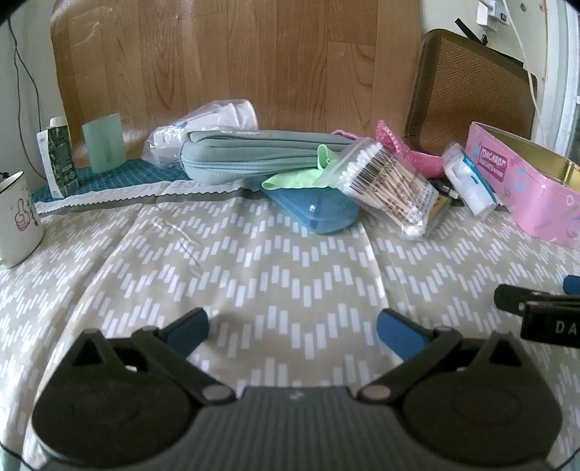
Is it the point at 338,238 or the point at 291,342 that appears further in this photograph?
the point at 338,238

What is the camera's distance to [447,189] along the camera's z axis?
249 mm

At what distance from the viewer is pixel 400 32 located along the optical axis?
0.342 m

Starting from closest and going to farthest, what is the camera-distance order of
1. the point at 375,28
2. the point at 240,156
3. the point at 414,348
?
the point at 414,348 → the point at 240,156 → the point at 375,28

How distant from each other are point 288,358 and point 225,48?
0.485m

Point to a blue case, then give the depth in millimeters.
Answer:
[319,212], 203 millimeters

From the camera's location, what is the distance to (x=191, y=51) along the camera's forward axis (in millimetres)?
364

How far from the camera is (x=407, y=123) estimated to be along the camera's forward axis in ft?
1.486

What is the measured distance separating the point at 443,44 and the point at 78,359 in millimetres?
604

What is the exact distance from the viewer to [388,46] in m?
0.364

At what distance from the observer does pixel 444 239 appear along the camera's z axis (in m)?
0.209

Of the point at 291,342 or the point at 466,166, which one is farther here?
the point at 466,166

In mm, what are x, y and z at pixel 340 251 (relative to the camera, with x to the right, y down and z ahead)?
(33, 3, 196)

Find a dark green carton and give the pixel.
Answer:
(58, 159)

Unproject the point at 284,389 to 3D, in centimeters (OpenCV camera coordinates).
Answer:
(-0.3, 3.5, 6.0)

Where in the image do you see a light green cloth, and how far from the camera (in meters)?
[293,179], 0.217 meters

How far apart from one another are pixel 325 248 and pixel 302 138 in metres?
0.112

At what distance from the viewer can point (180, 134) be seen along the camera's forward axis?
32.4 centimetres

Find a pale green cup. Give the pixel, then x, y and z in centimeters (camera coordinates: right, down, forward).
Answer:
(103, 143), at (-33.6, -18.0, 35.7)

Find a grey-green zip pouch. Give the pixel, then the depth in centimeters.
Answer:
(250,159), 20.6 centimeters

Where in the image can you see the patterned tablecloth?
(275, 261)

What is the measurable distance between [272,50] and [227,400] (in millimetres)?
494

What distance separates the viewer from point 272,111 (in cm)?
44.7
